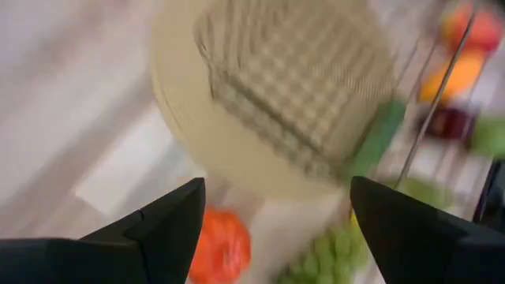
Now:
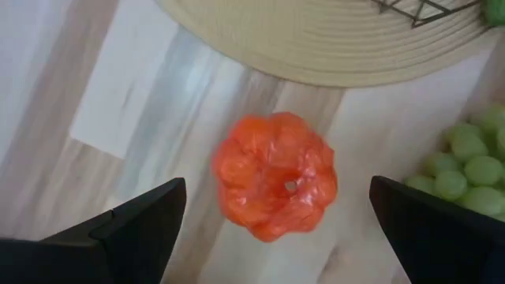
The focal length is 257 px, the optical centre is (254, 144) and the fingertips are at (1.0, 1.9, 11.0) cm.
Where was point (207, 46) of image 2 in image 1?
[188, 155]
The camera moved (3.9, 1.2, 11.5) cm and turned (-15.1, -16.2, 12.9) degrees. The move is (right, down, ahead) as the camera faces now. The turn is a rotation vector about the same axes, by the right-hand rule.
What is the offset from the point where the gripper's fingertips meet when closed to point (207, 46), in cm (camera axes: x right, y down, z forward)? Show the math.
Match in image 1: (188, 155)
Lens distortion: small
Corrected for the turn = (188, 155) rotated by (15.1, 16.2, -12.9) degrees = (258, 93)
Shift in x = 258 − 207 = 51 px
Pixels from centre = 258 − 254 = 4 px
Depth = (focal length × move right − pixels from centre × move ahead) ÷ shift = (257 × 3.9 − 4 × 11.5) ÷ 51 = (1002.3 − 46) ÷ 51 = 956.3 ÷ 51 = 18.8 cm
Right of the camera = (x − centre x) × depth ÷ focal length = (207 − 254) × 18.8 ÷ 257 = -3.4 cm
Down from the camera = (y − centre y) × depth ÷ focal length = (46 − 144) × 18.8 ÷ 257 = -7.2 cm
From the fingertips = (right, down, depth) − fingertips = (-3.4, -7.2, 18.8) − (1.0, 1.9, 11.0) = (-4.4, -9.1, 7.8) cm
Would closing now pinch that exact spot? no
